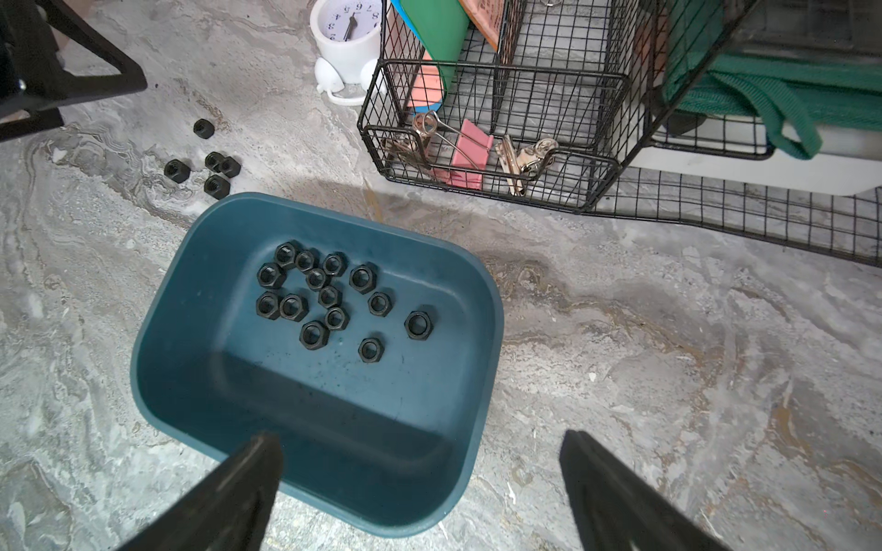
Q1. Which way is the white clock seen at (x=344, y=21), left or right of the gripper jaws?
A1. left

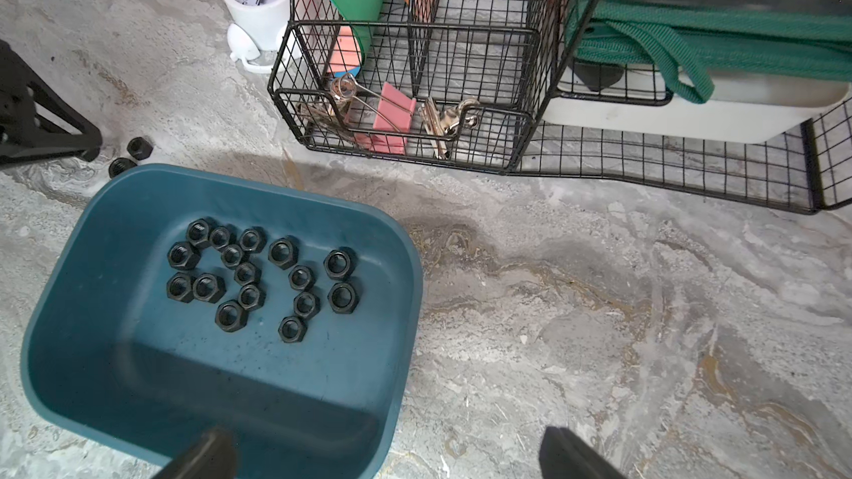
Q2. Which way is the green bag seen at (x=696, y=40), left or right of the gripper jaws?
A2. right

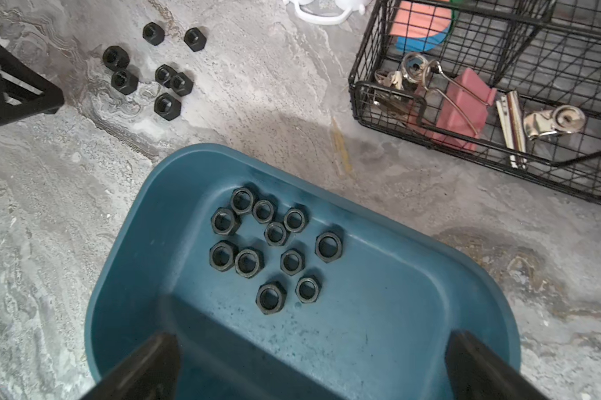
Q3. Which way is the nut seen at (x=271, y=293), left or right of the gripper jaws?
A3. left

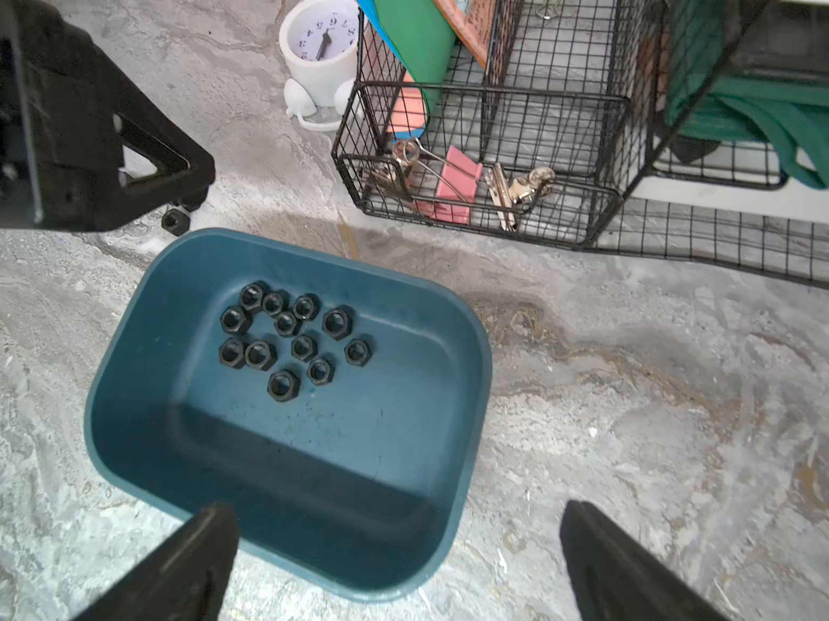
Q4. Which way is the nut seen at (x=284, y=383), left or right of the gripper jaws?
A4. left

